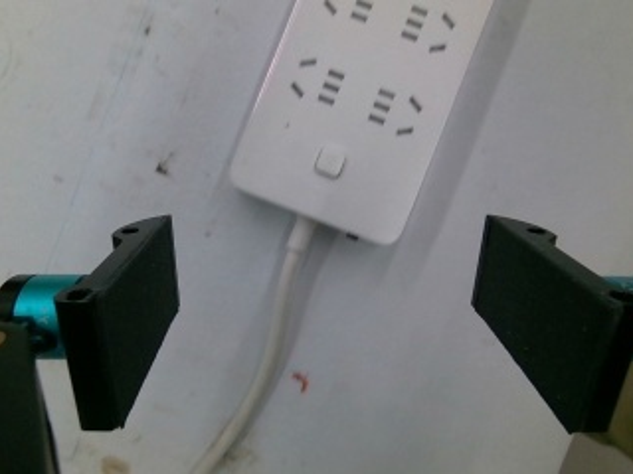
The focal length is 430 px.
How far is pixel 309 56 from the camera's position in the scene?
0.655 ft

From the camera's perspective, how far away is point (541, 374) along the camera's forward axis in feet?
0.288

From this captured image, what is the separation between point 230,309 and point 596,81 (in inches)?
8.97

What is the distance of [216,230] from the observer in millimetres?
227

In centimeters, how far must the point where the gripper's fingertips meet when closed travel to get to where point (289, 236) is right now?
11.6

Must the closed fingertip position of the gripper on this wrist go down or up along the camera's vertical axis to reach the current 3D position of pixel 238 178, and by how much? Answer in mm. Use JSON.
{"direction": "up", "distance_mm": 35}

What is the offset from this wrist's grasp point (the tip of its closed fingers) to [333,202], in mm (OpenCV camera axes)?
(5, -24, 87)

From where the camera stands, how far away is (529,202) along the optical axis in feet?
0.767

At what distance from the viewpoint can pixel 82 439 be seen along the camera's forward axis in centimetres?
22.6

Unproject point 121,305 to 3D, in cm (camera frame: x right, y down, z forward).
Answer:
(-3.6, 1.3, 7.7)

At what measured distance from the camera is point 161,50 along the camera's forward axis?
0.225m

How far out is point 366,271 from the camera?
231 millimetres

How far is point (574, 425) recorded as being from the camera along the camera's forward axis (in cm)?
7.8

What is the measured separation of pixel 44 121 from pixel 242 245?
128 millimetres

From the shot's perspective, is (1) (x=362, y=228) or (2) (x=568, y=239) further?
(2) (x=568, y=239)

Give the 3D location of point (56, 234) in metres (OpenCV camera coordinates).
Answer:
(-0.142, -0.002, 0.224)

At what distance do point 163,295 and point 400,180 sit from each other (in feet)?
0.435

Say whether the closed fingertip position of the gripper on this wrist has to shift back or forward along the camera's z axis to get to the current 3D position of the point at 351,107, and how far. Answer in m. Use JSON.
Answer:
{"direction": "forward", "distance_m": 0.087}

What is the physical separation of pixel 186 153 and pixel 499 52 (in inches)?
6.85

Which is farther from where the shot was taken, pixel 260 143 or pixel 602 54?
pixel 602 54

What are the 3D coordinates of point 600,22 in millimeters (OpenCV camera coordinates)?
(149, -113, 234)

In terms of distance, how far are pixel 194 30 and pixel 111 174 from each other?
0.294 feet

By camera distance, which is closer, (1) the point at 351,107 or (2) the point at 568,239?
(1) the point at 351,107

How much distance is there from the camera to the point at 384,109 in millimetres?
202

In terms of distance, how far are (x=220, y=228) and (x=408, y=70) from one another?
122 millimetres
